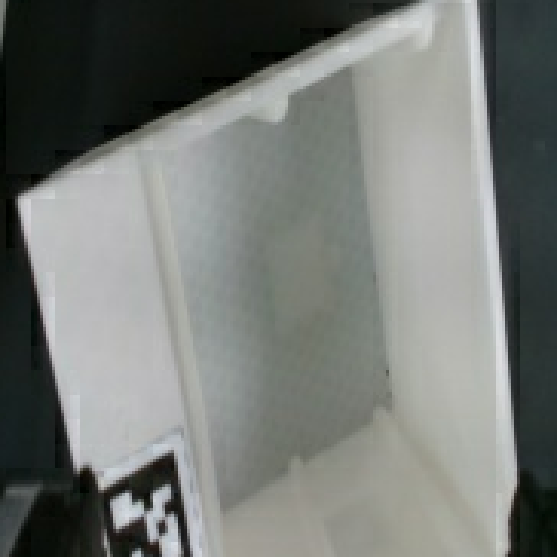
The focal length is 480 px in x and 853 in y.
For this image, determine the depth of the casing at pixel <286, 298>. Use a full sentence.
The casing at pixel <286, 298> lies at roughly 9.2 inches from the camera.
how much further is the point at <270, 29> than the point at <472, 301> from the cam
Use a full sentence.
Subtracting the depth of the point at <472, 301> from that of the point at <270, 29> gives 2.5 inches.
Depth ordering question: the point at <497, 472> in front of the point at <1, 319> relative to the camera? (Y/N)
Y.
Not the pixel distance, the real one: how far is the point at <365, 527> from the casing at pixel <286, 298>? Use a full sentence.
The point at <365, 527> and the casing at pixel <286, 298> sit about 2.7 inches from each other.
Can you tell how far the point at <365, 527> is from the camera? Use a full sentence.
The range from the camera to the point at <365, 527> is 7.9 inches.
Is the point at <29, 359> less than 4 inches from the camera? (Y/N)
N.
